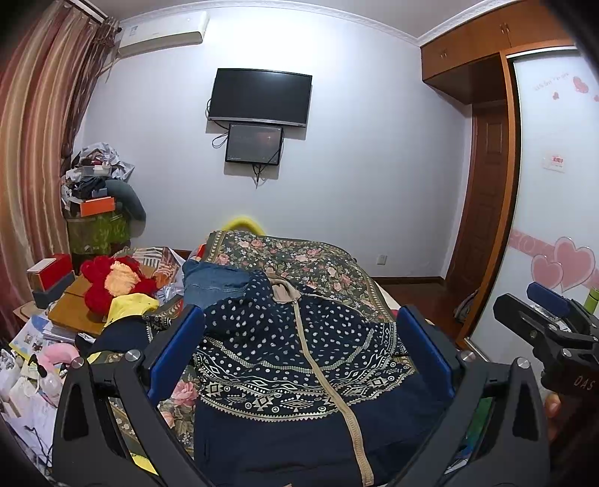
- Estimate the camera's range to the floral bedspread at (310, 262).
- Depth: 95.0 centimeters.
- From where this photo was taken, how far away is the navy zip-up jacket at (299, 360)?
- I'd estimate 43.6 centimeters.
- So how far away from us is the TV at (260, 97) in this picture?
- 138.9 centimeters or so.
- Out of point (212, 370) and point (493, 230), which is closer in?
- Point (212, 370).
